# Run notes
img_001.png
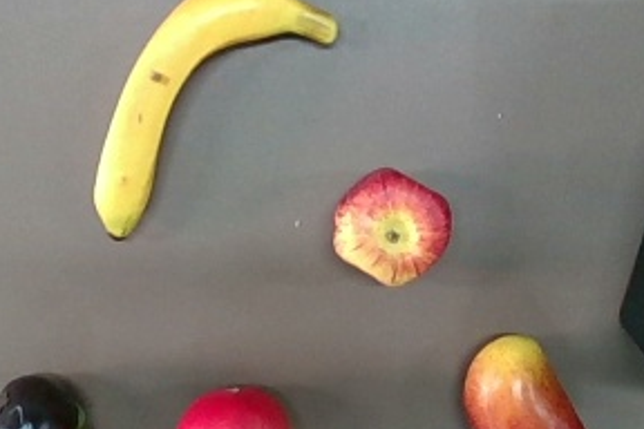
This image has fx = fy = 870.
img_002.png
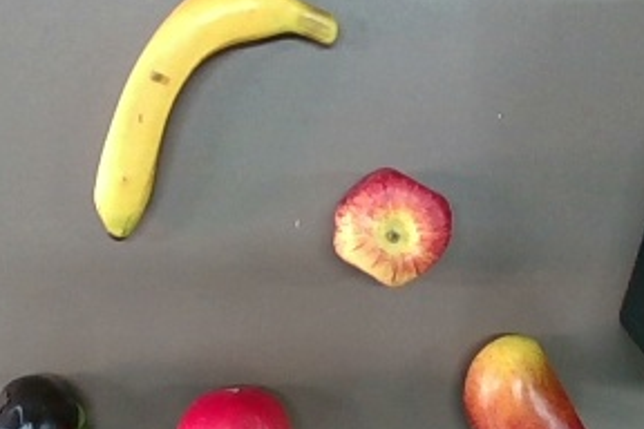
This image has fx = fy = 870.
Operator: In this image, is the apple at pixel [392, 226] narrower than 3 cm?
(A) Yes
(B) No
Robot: (B)
